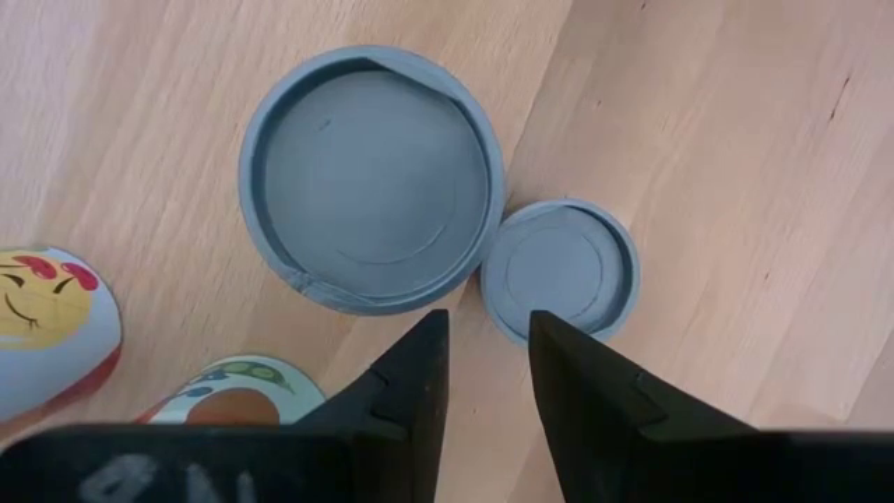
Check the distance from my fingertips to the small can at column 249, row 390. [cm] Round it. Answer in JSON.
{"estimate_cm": 9}

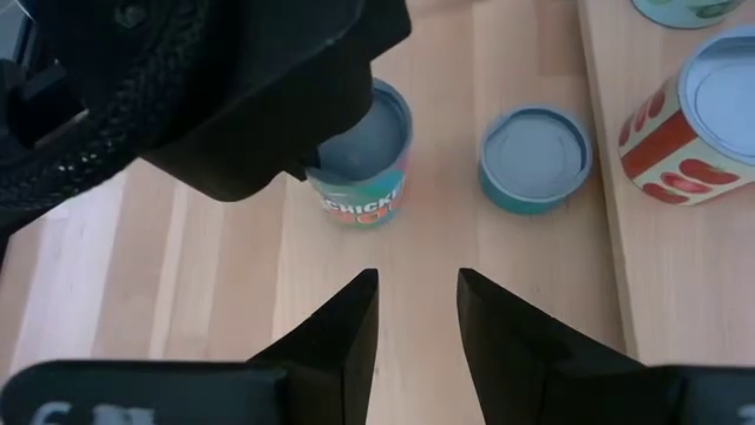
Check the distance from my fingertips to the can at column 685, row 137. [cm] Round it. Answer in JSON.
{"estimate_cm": 14}

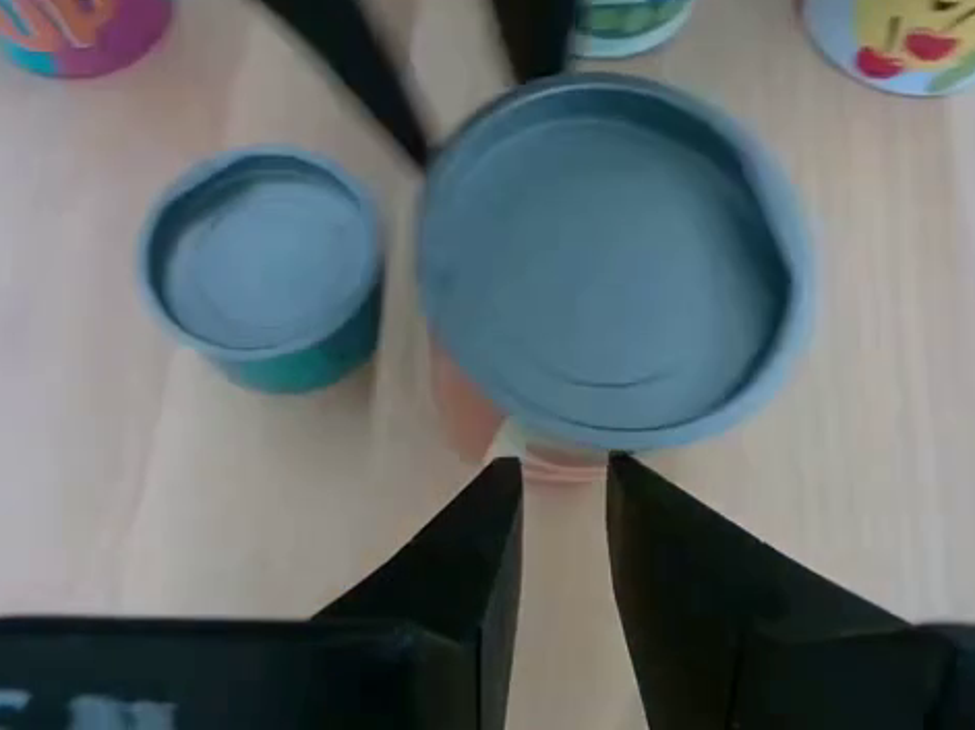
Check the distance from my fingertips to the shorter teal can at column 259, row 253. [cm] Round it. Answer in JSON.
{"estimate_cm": 12}

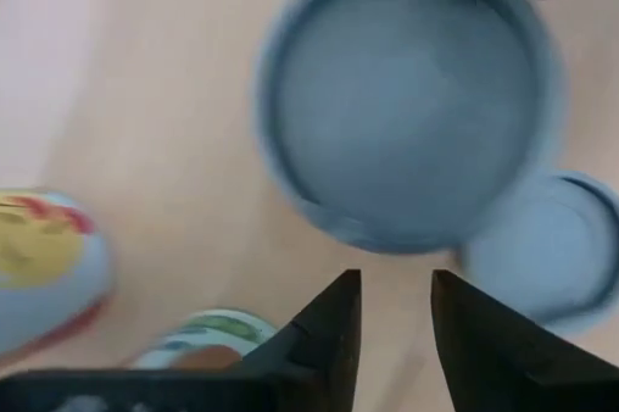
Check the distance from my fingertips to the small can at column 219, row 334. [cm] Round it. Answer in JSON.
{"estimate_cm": 6}

